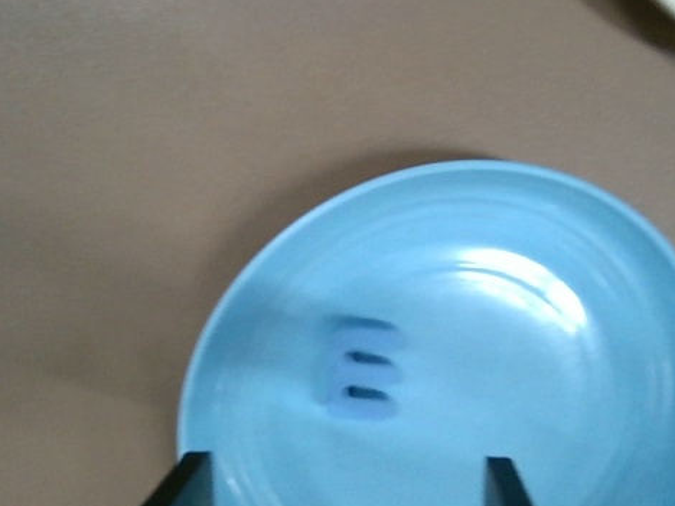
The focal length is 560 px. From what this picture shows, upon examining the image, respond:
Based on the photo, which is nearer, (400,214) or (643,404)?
(400,214)

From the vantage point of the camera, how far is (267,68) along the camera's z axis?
192 millimetres

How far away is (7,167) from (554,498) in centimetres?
23.7

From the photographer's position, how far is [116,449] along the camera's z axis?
0.707 ft

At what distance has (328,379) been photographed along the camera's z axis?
8.12 inches

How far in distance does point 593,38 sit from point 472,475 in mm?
172

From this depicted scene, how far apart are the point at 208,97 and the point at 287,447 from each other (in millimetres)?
129

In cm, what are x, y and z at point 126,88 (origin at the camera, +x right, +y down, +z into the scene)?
(-6.9, -5.4, 19.1)

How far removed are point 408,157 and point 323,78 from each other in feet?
0.13

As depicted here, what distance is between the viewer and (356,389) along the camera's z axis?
209 millimetres

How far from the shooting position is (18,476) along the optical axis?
0.707ft

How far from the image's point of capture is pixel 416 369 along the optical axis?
0.686 ft

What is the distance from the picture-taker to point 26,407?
0.690ft

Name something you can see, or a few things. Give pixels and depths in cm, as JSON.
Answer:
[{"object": "blue letter", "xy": [364, 366], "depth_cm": 20.3}]

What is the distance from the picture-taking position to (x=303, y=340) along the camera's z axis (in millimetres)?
203

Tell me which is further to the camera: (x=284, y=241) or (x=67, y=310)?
(x=67, y=310)

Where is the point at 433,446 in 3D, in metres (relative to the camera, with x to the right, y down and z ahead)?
(0.038, 0.076, 0.215)
